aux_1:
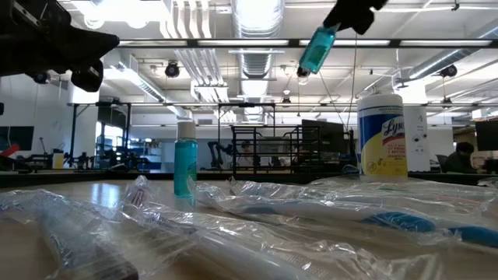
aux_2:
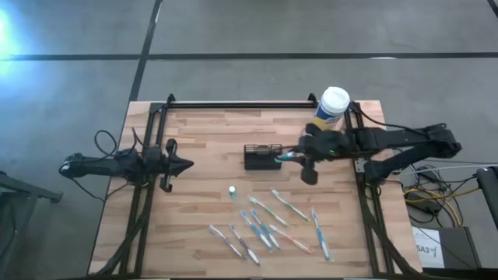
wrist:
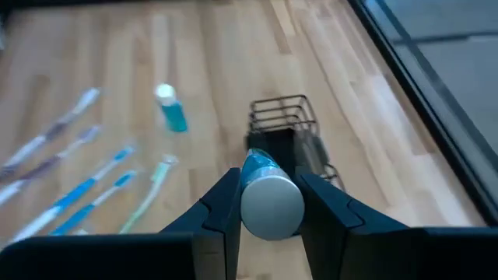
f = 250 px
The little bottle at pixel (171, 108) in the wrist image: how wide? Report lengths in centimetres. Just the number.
2.8
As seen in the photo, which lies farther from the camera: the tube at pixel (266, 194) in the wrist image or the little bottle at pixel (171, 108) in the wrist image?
little bottle
